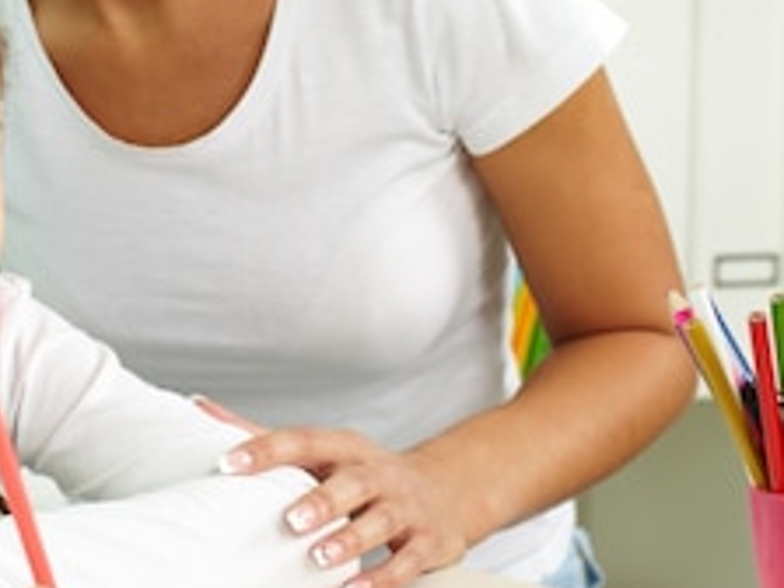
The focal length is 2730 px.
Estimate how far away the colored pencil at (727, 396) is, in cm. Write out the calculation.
Opposite edges: (677, 298), (764, 485)
Real size across the view ~ 7.9 cm
Apparent size = sqrt((764 - 677)**2 + (485 - 298)**2) = 206 px
Distance from the camera = focal length * real size / apparent size = 2730 * 7.9 / 206 = 104.7 cm
